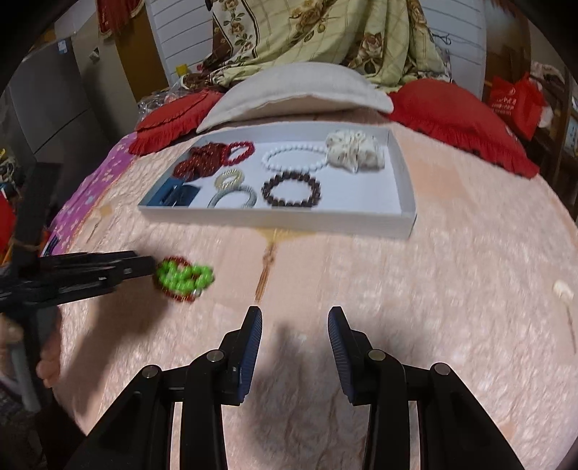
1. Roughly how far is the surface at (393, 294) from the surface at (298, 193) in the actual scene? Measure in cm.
15.1 centimetres
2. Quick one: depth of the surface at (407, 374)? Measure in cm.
6.5 centimetres or so.
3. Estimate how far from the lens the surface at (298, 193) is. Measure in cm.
I'd say 24.8 centimetres.
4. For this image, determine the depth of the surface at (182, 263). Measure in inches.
Approximately 8.3 inches.
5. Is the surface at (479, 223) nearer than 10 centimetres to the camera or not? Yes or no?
No
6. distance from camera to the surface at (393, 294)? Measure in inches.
Somewhere near 6.5 inches.
